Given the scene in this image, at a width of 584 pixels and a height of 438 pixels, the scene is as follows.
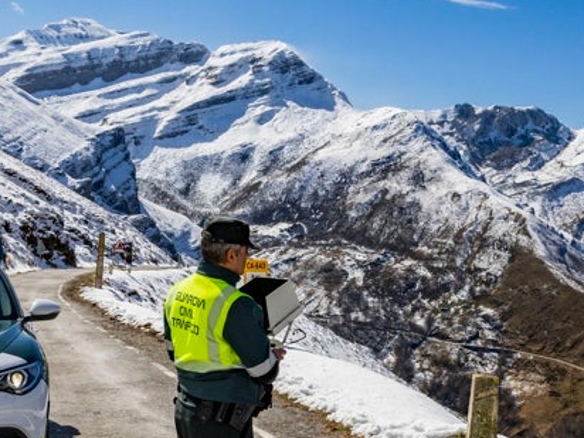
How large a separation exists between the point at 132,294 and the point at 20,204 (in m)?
30.9

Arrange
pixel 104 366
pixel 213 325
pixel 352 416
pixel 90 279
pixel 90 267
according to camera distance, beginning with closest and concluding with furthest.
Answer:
1. pixel 213 325
2. pixel 352 416
3. pixel 104 366
4. pixel 90 279
5. pixel 90 267

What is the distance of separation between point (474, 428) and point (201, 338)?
690cm

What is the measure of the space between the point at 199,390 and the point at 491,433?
22.9ft

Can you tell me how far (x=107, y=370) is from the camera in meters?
16.4

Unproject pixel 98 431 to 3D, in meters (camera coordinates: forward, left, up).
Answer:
(11.26, 2.61, -2.90)

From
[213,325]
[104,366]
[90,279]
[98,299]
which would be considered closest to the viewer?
[213,325]

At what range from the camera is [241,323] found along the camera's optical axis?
511 centimetres

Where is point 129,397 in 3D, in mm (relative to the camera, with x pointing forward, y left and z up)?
(13827, 2698, -3006)

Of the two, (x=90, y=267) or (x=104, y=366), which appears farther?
(x=90, y=267)

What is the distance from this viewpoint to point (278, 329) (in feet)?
21.4

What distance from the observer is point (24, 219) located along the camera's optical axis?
61.1 m

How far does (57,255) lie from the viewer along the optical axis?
189 ft

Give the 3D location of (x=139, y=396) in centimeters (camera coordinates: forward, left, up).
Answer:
(1398, 256, -302)

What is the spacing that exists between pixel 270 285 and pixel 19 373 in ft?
10.0

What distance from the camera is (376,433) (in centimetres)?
1188

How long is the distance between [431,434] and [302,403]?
3267 millimetres

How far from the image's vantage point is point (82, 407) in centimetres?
1283

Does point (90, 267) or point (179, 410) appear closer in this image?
point (179, 410)

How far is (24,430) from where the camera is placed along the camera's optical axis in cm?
769

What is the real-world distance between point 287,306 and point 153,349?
13.8 metres

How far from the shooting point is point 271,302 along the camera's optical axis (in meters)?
6.43

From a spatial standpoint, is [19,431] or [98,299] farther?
[98,299]
